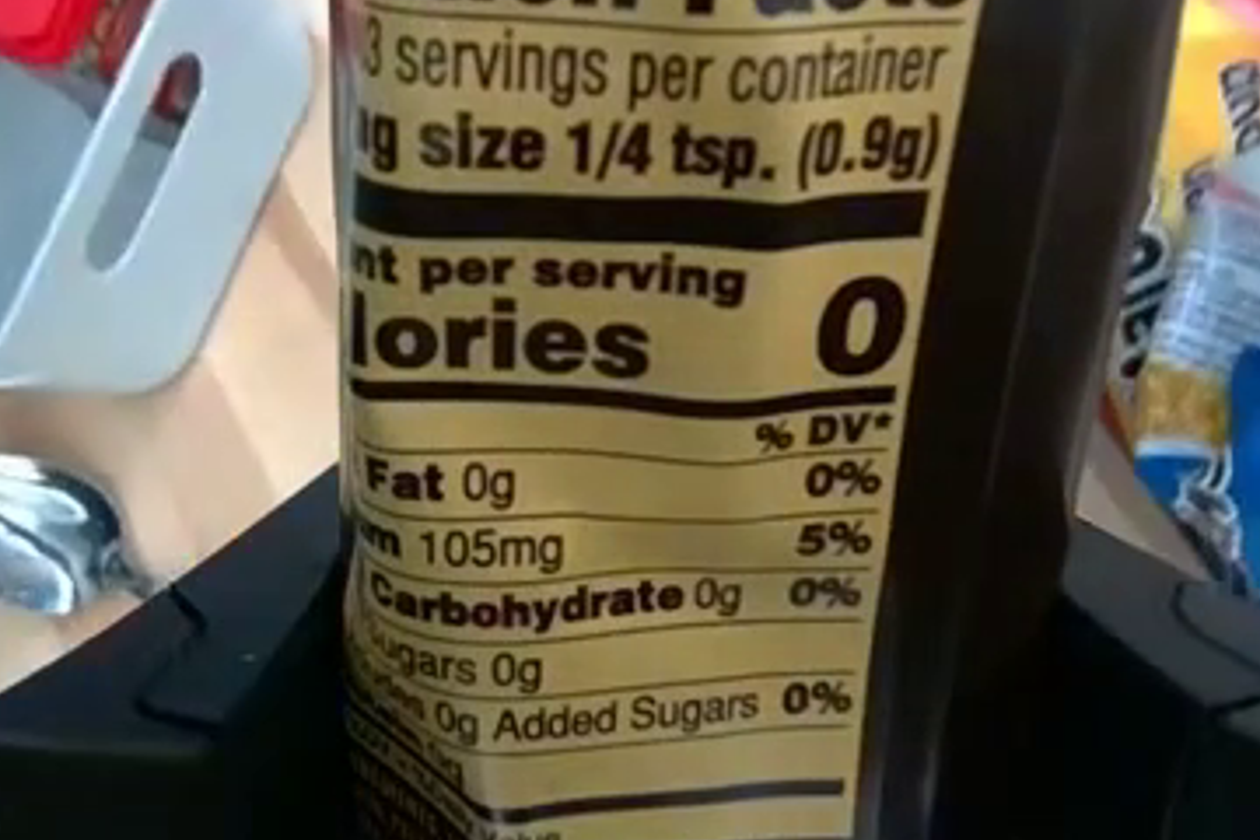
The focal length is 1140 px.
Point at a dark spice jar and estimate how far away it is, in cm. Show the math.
Pixel: (701, 351)
Endpoints: (341, 315), (1107, 315)
Size in pixels = 1107 - 341 = 766 px
Actual size ≈ 4.3 cm
Depth = focal length · actual size / size in pixels = 1140 · 4.3 / 766 = 6.4 cm
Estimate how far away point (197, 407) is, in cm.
32.7
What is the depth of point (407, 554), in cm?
6.4
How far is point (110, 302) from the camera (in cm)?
28.3
